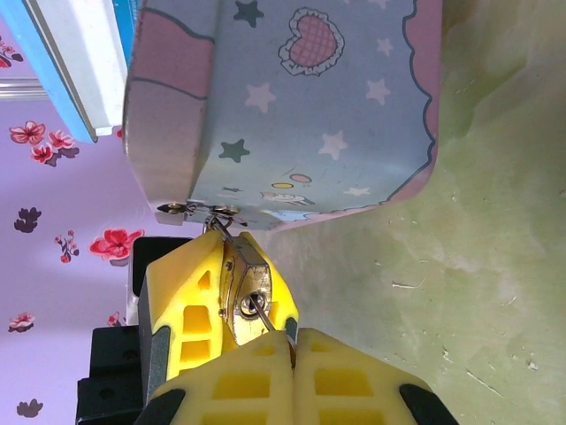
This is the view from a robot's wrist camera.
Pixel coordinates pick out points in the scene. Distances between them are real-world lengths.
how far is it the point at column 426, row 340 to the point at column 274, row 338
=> 3.7 in
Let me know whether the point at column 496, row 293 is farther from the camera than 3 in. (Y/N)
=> Y
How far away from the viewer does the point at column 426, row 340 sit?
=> 5.9 in
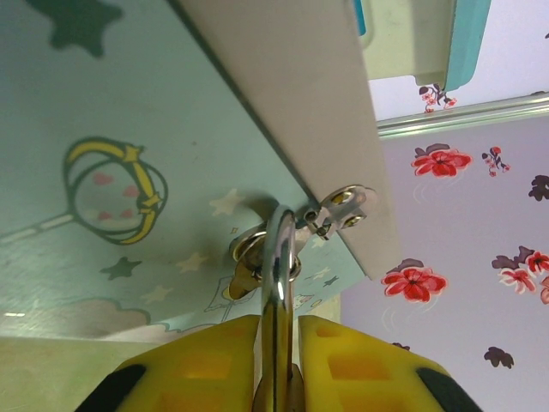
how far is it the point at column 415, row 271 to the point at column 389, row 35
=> 22.2 in
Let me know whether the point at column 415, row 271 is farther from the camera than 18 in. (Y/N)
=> Y
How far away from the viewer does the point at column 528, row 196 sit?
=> 25.9 in
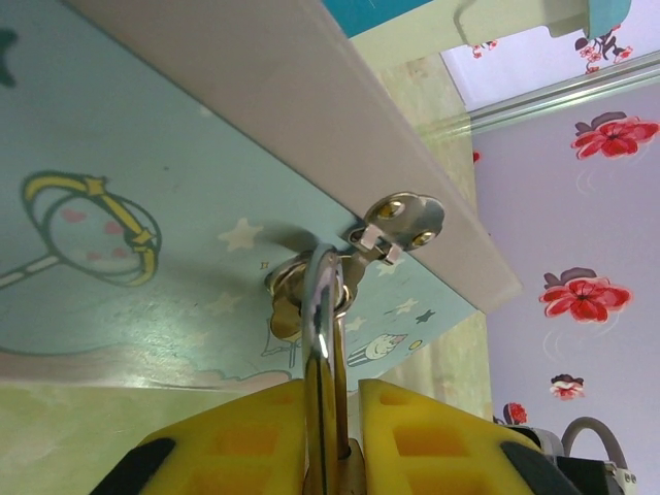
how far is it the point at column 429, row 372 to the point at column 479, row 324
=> 8.9 in
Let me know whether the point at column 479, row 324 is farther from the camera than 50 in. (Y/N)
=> N
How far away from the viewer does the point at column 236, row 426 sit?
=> 2.8 in
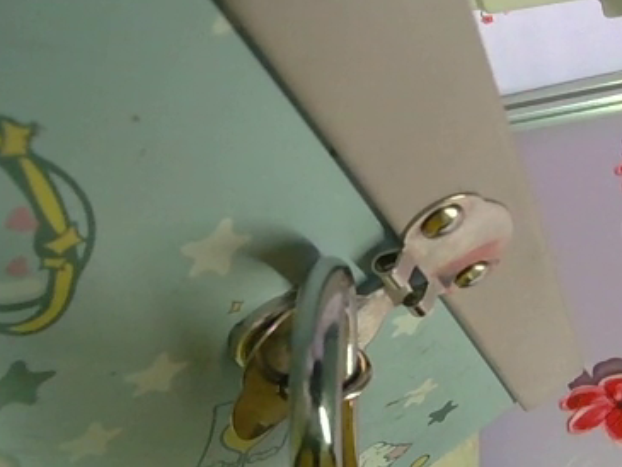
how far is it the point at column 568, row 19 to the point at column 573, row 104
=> 4.7 in
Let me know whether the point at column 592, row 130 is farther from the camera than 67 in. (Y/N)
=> N
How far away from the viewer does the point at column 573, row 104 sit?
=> 31.2 in
